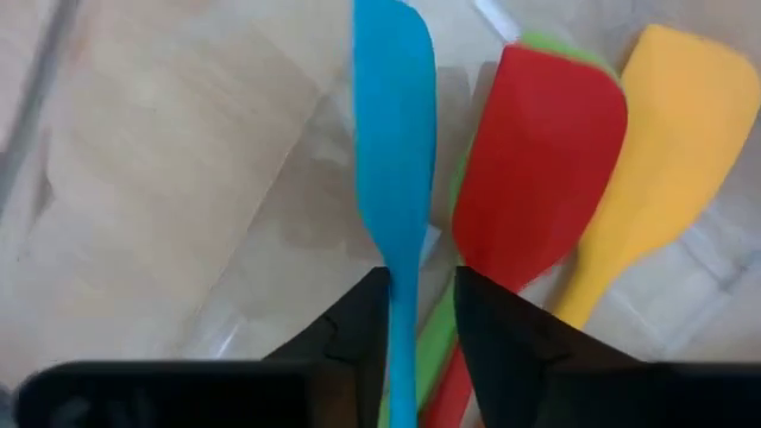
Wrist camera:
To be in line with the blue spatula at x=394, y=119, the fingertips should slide 8 mm left.
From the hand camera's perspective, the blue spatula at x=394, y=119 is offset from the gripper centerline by 45 mm up.
